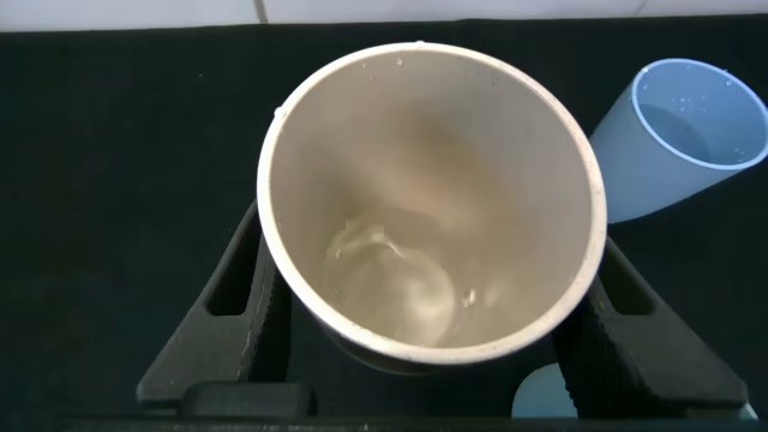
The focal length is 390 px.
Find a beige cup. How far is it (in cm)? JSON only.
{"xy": [426, 156], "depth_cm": 12.5}
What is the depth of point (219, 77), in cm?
34.6
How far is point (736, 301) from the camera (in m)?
0.263
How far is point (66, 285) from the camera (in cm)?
26.1
